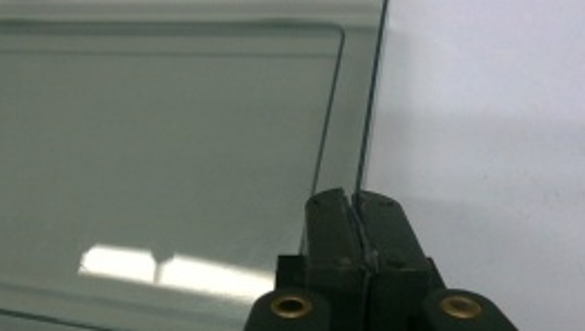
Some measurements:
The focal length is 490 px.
Along the viewing direction, how far away is point (521, 227) (millimeters)? A rough figure will do.
=> 132 mm
Which of these two is further from the camera: point (27, 149), point (139, 294)?
=> point (27, 149)
How far from the camera would you say the lid at (114, 145) is (millimeters)? A rough figure will do.
=> 171 mm
Kindly provide the distance between point (521, 227) and the lid at (114, 145). (Unit: millimeters) A rough figure will do.
=> 134 mm
What's the camera's distance to point (16, 323) (millimeters)? A rough figure will do.
=> 146 mm
